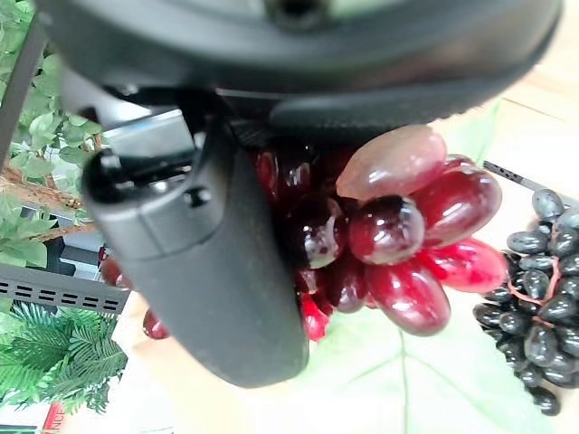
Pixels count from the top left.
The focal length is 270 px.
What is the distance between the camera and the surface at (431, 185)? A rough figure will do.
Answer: roughly 8 centimeters
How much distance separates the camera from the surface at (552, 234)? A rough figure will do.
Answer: roughly 19 centimeters
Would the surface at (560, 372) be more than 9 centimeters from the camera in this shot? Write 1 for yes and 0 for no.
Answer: 1
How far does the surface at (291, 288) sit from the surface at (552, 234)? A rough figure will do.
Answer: roughly 22 centimeters
